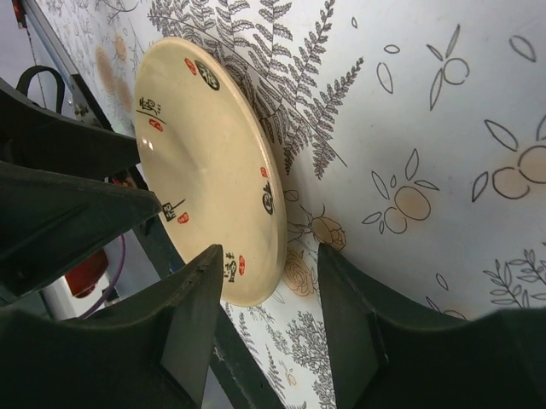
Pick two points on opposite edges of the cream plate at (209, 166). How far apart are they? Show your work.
True size ≈ 14.1 cm
Edge pixels: (162, 39), (259, 302)
Size in pixels = √((259 - 162)² + (302 - 39)²) = 280 px
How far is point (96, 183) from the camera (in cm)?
16.9
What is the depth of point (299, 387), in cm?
21.6
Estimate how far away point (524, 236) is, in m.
0.088
